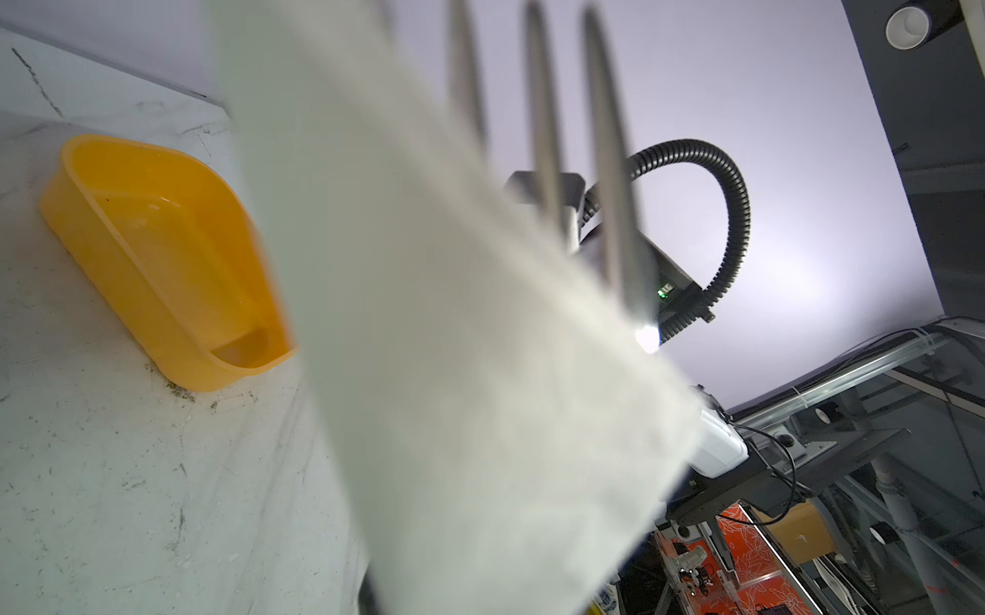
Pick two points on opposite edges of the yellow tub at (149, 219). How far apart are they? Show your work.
Physical span ≈ 17.3 cm
Edges: (108, 302), (240, 202)
Span in the image = √((240 − 108)² + (302 − 202)²) = 166 px
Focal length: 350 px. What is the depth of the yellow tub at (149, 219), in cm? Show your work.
Distance from the camera = focal length × physical span / span in the image = 350 × 17.3 / 166 = 36.5 cm
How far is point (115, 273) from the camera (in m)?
0.294
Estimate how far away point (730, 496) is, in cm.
36.1
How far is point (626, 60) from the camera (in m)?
0.595
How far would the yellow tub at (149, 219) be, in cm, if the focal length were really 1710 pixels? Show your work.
Distance from the camera = focal length × physical span / span in the image = 1710 × 17.3 / 166 = 178.2 cm
